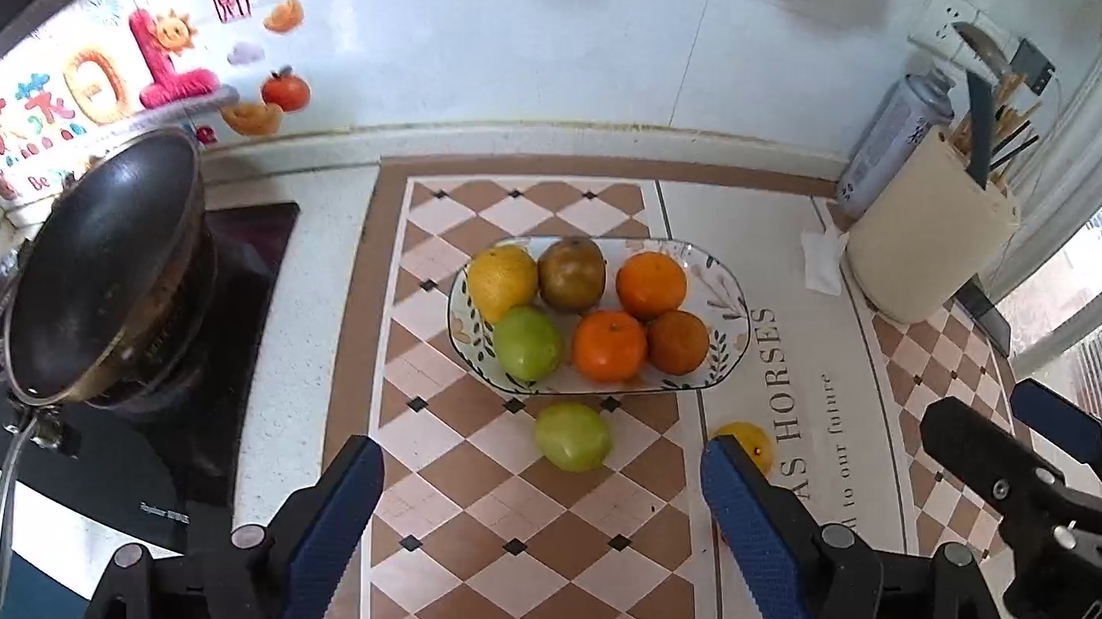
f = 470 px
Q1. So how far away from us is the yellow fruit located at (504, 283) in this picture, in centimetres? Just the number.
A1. 37.6

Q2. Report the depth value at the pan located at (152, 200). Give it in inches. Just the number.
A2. 14.5

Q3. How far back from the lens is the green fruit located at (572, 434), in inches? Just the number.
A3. 13.1

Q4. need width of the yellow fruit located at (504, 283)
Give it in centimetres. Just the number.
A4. 6.0

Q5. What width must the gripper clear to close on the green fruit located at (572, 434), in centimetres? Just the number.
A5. 5.6

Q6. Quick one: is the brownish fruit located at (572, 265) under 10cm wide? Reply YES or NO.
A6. YES

